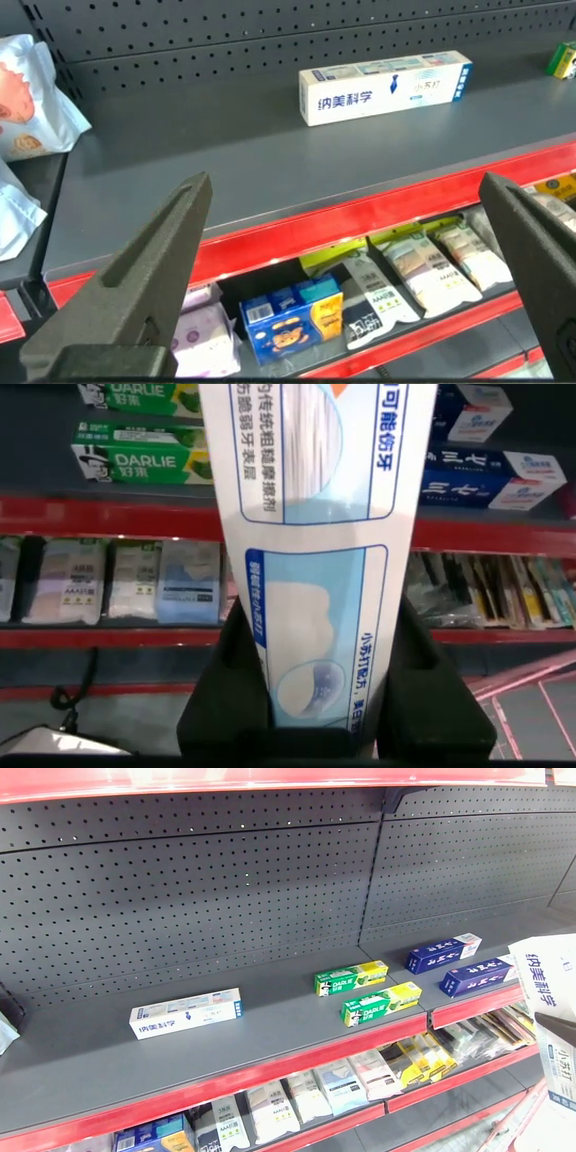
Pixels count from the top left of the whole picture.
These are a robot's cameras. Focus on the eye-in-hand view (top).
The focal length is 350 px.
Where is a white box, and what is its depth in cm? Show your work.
Location: (386, 88)
Endpoints: (382, 60), (390, 112)
Size in the image = √((390 - 382)² + (112 - 60)²) = 53 px
Actual size ≈ 6.5 cm
Depth = focal length · actual size / size in the image = 350 · 6.5 / 53 = 42.9 cm
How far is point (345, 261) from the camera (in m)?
0.744
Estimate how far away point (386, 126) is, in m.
0.433
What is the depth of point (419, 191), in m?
0.361
